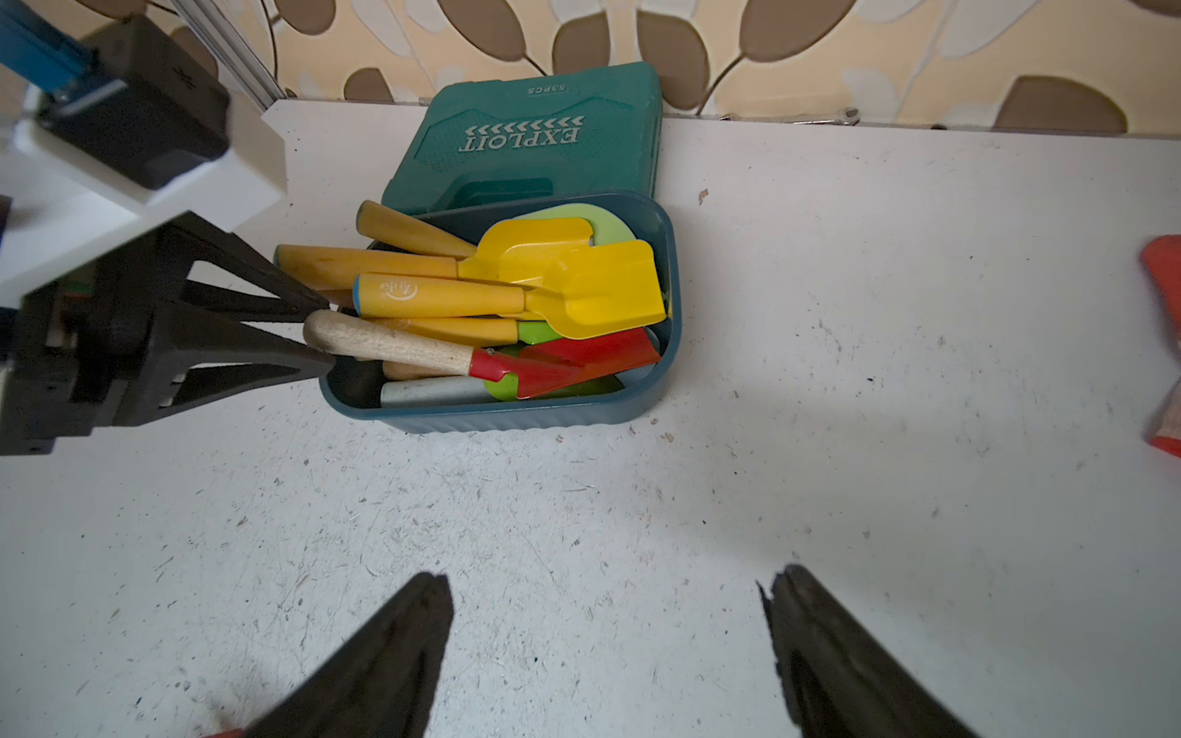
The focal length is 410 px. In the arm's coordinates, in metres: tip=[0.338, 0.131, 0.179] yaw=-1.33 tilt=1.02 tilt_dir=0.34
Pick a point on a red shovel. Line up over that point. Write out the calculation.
Red shovel: at (568, 362)
Where the gripper would land: (649, 617)
Gap right in the image ~ -0.043 m
Gap up in the image ~ 0.135 m
Image right, in the arm's axes = (cos(yaw), sin(yaw)) = (cos(-1.33), sin(-1.33)) = (0.238, -0.971)
Image up, in the arm's axes = (-sin(yaw), cos(yaw)) = (0.971, 0.238)
Move = gap right * image right + gap up * image up = -0.043 * (0.238, -0.971) + 0.135 * (0.971, 0.238) = (0.121, 0.074) m
Target = tip + move = (0.338, 0.131) + (0.121, 0.074) = (0.459, 0.205) m
Distance to move = sqrt(0.121**2 + 0.074**2) = 0.142 m
Lined up to begin with (within 0.02 m)? 0.142 >= 0.02, so no
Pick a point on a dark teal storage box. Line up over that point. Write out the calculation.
Dark teal storage box: at (350, 385)
Where the gripper would land: (649, 617)
Gap right in the image ~ -0.198 m
Gap up in the image ~ 0.129 m
Image right, in the arm's axes = (cos(yaw), sin(yaw)) = (cos(-1.33), sin(-1.33)) = (0.238, -0.971)
Image up, in the arm's axes = (-sin(yaw), cos(yaw)) = (0.971, 0.238)
Move = gap right * image right + gap up * image up = -0.198 * (0.238, -0.971) + 0.129 * (0.971, 0.238) = (0.078, 0.223) m
Target = tip + move = (0.338, 0.131) + (0.078, 0.223) = (0.416, 0.354) m
Distance to move = sqrt(0.078**2 + 0.223**2) = 0.236 m
Lined up to begin with (within 0.02 m)? 0.236 >= 0.02, so no
